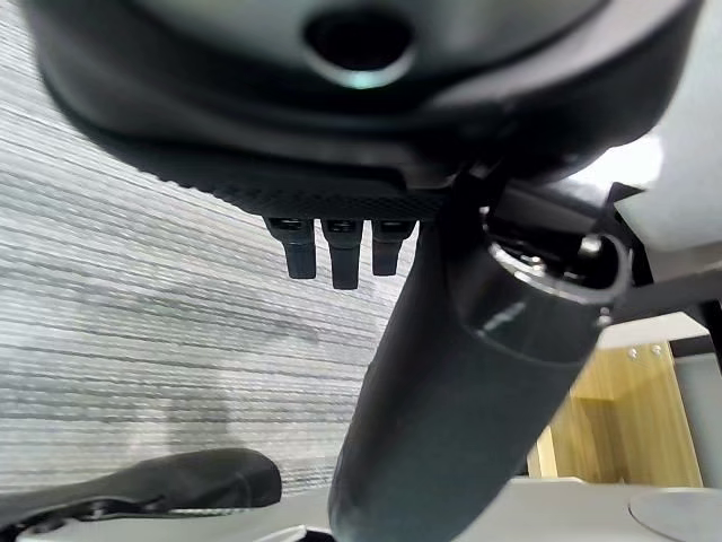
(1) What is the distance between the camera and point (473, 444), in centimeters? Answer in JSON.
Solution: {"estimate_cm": 6.6}
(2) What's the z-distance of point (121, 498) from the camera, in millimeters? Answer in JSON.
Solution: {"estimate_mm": 189}
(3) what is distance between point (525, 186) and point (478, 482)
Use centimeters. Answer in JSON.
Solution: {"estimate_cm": 5.9}
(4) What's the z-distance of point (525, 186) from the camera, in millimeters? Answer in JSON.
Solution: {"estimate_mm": 59}
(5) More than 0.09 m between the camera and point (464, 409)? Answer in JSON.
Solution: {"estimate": false}
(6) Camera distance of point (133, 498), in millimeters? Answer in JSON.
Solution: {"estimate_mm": 193}
